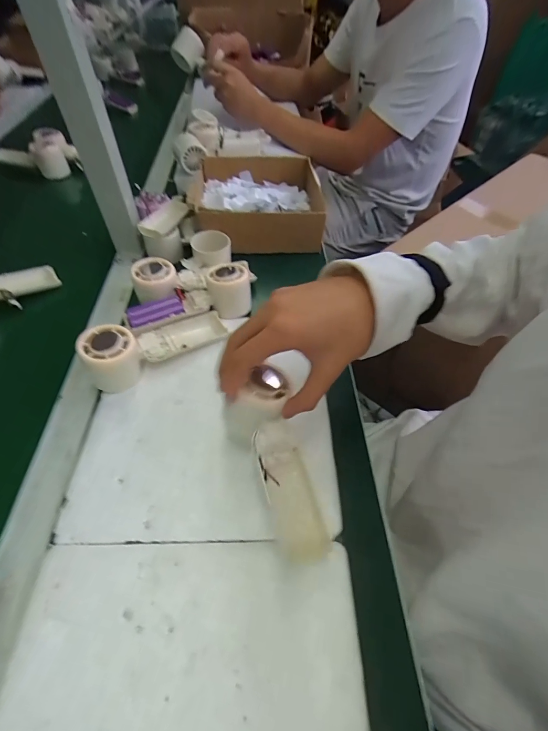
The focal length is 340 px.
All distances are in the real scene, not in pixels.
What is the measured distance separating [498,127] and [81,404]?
7.653 feet

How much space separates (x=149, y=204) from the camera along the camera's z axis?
0.541m

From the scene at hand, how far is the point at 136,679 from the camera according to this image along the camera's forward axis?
0.232 meters

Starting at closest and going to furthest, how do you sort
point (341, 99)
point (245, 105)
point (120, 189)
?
point (120, 189) < point (245, 105) < point (341, 99)

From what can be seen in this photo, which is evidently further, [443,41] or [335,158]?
[335,158]

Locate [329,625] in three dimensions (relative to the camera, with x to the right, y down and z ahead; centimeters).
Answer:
(4.2, 19.7, 25.6)

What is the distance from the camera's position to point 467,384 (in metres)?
0.672

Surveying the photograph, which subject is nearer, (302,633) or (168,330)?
(302,633)

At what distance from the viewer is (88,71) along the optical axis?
14.77 inches

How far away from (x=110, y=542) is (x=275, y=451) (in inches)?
6.32

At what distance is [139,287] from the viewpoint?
1.429 ft

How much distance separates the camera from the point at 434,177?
34.16 inches

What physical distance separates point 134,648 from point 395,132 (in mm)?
923

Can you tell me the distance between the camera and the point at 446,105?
0.705 metres

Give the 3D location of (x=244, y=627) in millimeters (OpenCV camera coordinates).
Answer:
(-22, 197, 254)

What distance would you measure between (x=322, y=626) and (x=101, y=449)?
0.250m

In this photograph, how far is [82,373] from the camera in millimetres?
386

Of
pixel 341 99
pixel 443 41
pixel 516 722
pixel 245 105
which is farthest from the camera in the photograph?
pixel 341 99

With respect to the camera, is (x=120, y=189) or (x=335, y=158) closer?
(x=120, y=189)

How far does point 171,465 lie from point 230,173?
0.552 metres

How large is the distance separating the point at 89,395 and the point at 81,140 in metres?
0.316

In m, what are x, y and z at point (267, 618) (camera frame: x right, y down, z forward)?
(-0.005, 0.193, 0.258)

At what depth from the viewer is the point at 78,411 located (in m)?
0.368
